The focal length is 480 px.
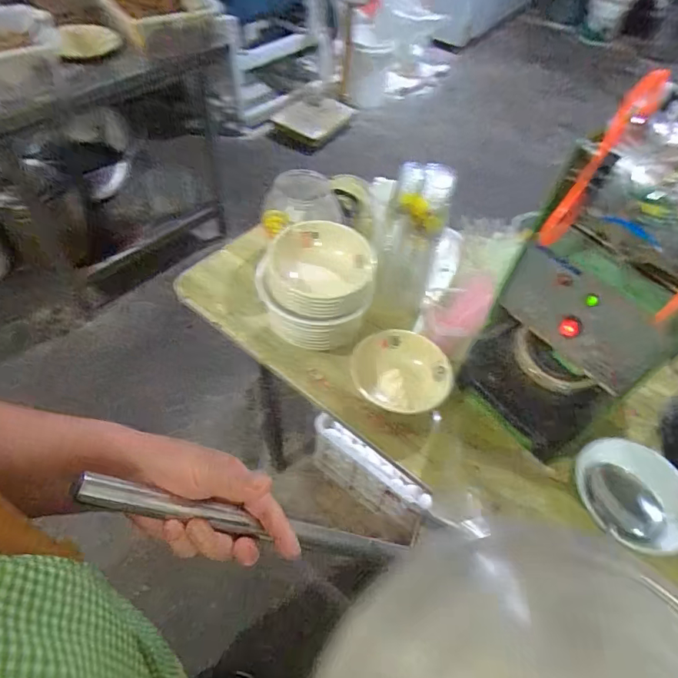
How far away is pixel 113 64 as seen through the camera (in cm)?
142.6

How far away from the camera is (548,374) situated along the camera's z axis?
69.1 cm

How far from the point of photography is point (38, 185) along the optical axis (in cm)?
145.2

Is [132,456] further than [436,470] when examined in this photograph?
No

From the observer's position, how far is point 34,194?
4.730 feet

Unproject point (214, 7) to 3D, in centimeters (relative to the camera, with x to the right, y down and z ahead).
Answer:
(-36.4, -97.3, 140.1)

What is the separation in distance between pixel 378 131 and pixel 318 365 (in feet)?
7.51

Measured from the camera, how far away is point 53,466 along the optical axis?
0.35 metres

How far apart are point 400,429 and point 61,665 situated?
57.6 cm

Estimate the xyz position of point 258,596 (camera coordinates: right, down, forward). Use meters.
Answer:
(-0.205, 0.655, 1.217)

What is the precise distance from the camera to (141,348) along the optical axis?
1.72m

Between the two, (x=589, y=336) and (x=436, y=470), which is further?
(x=436, y=470)

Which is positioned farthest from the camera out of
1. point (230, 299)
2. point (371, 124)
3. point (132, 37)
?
point (371, 124)

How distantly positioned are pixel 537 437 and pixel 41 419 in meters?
0.61

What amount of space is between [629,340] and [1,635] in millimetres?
597

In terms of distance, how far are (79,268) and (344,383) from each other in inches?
49.41

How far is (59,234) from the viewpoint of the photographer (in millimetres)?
1555

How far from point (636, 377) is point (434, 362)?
0.30 meters

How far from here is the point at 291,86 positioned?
264.1 cm

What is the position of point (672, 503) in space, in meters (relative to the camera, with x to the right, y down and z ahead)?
(0.462, 0.229, 0.663)

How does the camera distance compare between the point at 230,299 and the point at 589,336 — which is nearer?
the point at 589,336

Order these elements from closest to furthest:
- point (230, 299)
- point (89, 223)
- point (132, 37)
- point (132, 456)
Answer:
point (132, 456), point (230, 299), point (132, 37), point (89, 223)

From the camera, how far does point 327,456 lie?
1.36m
